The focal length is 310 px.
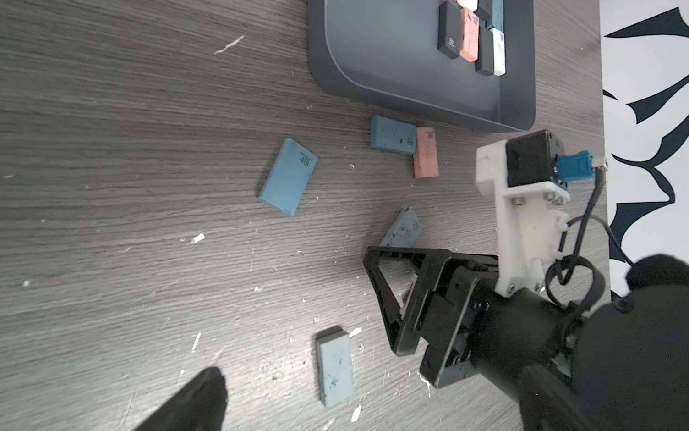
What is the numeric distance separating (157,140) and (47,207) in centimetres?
5.7

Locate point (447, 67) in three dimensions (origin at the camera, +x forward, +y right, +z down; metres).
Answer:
(0.312, 0.108, -0.144)

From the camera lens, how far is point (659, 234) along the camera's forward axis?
1.788 feet

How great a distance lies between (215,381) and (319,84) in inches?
7.68

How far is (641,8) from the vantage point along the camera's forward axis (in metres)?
0.544

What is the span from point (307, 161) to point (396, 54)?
0.137m

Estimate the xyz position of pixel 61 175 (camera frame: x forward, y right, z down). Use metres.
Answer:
(0.161, -0.138, -0.019)

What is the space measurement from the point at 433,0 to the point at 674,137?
568mm

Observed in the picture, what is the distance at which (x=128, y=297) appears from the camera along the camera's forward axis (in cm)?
17.5

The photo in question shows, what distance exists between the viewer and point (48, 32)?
0.160 meters

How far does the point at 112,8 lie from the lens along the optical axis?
172mm

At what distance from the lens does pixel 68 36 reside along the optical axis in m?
0.163

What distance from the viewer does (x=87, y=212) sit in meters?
0.166

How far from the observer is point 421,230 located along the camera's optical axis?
29.1 centimetres

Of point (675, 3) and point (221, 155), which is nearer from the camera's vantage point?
point (221, 155)

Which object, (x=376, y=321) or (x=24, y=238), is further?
(x=376, y=321)

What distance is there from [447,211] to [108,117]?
0.905 feet

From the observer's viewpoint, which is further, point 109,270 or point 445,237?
point 445,237

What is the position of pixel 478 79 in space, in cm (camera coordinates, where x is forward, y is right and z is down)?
(34.1, 15.6, -14.7)

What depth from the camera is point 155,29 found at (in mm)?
182

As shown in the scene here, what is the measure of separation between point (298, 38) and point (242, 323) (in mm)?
192

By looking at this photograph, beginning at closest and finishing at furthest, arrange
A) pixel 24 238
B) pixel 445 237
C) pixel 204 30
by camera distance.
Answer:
1. pixel 24 238
2. pixel 204 30
3. pixel 445 237

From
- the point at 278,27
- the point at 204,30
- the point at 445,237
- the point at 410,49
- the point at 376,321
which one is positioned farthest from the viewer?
the point at 445,237
